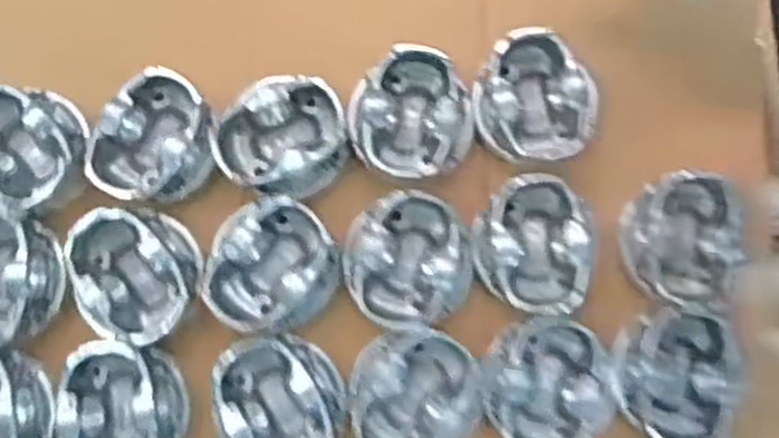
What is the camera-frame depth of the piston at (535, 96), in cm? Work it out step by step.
Edges: (535, 27), (535, 165)
True span parallel to the image plane ~ 9.1 cm
Apparent span = 165 - 27 = 138 px
Focal length ~ 890 px
Depth = focal length * true span / apparent span = 890 * 9.1 / 138 = 58.7 cm
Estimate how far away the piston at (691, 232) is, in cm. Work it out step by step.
Edges: (683, 171), (683, 307)
True span parallel to the image plane ~ 8.8 cm
Apparent span = 307 - 171 = 136 px
Depth = focal length * true span / apparent span = 890 * 8.8 / 136 = 57.6 cm
